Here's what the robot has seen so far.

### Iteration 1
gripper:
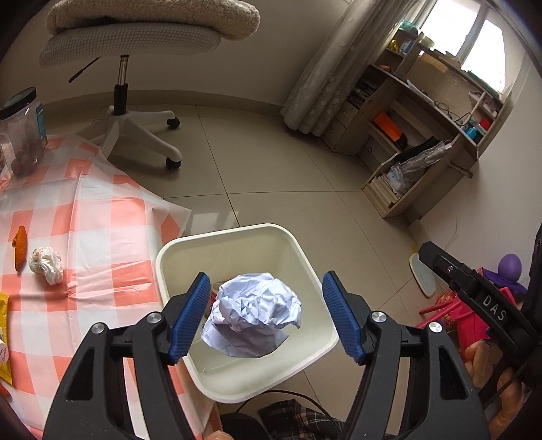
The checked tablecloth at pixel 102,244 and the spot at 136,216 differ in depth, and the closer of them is the checked tablecloth at pixel 102,244.

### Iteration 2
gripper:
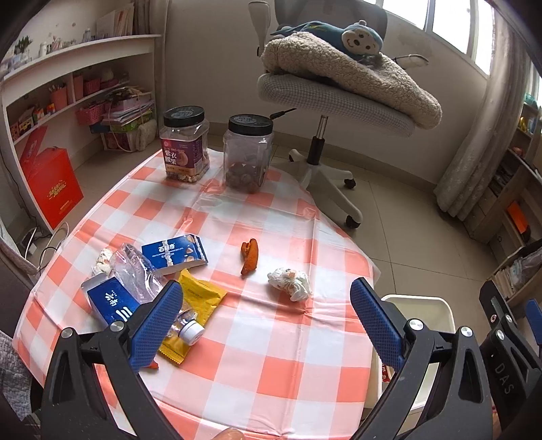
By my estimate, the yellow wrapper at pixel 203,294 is 28 cm from the camera.

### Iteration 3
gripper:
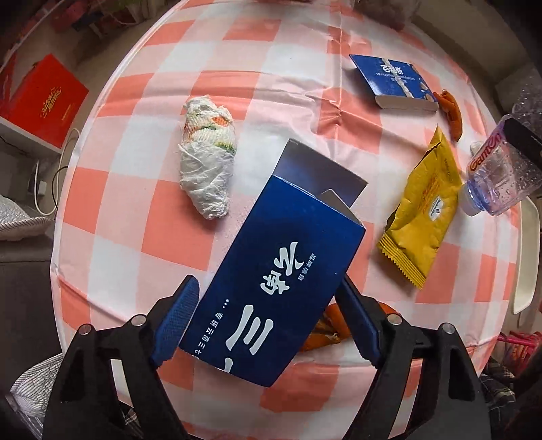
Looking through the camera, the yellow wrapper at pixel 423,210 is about 13 cm away.
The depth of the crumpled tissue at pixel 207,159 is 11 cm.

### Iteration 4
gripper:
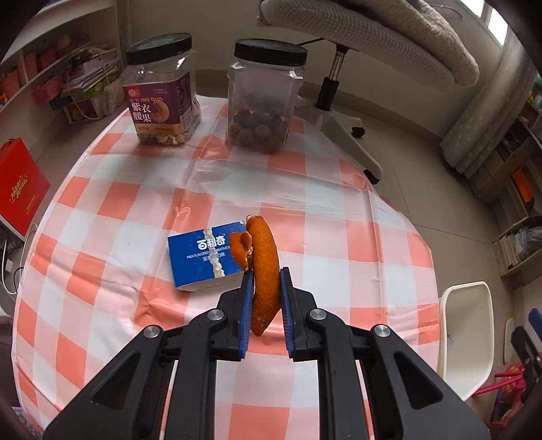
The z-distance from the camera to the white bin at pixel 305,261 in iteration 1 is 33 cm.
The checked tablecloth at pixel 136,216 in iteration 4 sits 22 cm from the camera.
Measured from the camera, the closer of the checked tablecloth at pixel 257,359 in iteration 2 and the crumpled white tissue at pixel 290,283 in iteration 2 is the checked tablecloth.
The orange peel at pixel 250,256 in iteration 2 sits 33 cm from the camera.
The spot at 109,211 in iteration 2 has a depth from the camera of 38 cm.
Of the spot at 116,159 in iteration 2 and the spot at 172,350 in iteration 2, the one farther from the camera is the spot at 116,159 in iteration 2.
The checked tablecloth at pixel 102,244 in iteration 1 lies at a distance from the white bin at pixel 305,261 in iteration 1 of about 31 cm.
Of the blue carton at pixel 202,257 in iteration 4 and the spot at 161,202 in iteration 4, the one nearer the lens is the blue carton at pixel 202,257 in iteration 4.
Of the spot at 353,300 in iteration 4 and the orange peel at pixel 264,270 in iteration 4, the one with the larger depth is the spot at 353,300 in iteration 4.
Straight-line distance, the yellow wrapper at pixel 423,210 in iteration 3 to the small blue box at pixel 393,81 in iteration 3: 12 cm.
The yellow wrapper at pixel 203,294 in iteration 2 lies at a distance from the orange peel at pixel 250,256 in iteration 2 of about 10 cm.
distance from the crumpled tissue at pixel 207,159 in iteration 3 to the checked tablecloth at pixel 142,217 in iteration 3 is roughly 7 cm
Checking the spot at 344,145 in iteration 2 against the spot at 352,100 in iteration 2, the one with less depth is the spot at 352,100 in iteration 2.
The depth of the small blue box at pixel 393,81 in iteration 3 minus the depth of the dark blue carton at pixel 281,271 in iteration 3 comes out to 4 cm.
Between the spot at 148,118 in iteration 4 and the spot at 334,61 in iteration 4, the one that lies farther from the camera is the spot at 334,61 in iteration 4.
